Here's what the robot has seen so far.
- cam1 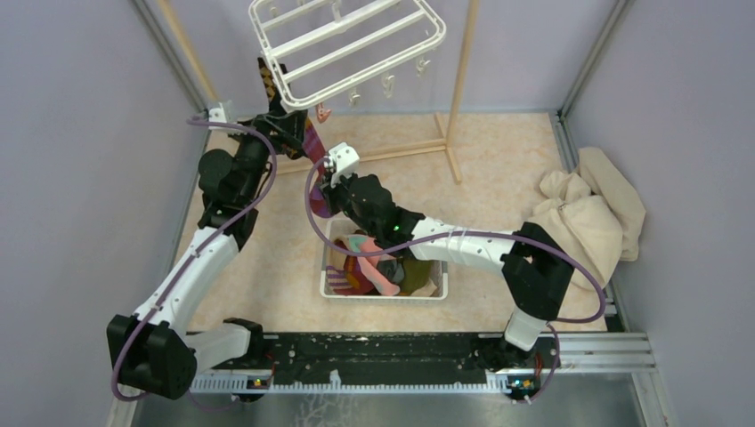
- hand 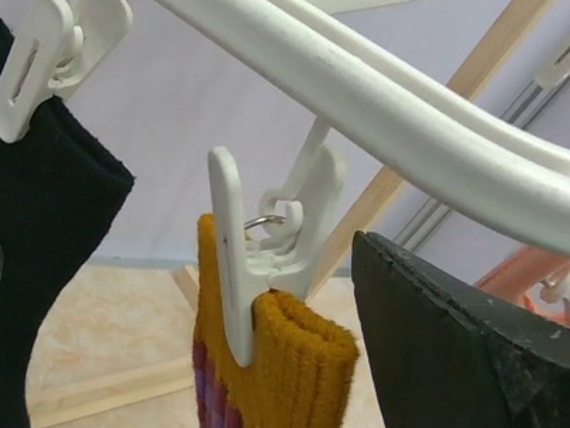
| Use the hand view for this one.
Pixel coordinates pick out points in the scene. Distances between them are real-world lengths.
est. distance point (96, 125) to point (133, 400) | 0.270m |
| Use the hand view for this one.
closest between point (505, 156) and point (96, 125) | point (505, 156) |
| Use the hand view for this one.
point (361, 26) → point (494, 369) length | 0.629m |
